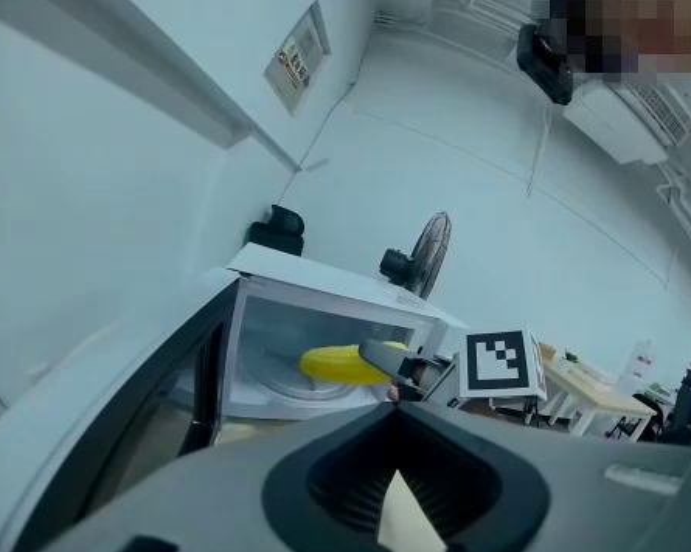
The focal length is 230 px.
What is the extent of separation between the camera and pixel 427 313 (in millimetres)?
407

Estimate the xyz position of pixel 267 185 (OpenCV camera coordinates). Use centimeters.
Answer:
(-50.8, -58.3, 147.6)

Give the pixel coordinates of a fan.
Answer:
(424, 250)

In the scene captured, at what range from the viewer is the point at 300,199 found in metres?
1.81

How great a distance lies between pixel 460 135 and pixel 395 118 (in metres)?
0.54

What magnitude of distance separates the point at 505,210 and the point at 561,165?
0.79 m

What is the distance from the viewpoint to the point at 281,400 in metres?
0.37

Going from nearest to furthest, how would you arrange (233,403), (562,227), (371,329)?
(233,403) < (371,329) < (562,227)

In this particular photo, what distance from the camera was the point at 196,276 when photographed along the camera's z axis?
1.24m

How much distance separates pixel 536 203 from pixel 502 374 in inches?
84.40

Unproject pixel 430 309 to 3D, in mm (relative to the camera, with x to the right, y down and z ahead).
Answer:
(179, 70, 466)

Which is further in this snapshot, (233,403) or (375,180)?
(375,180)

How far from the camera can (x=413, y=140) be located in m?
1.67

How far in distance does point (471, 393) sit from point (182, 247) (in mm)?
1335

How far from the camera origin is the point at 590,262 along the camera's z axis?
1489 mm

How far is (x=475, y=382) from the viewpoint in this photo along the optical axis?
163mm

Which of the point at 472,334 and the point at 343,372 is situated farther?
the point at 343,372

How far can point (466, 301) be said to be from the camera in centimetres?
171.8
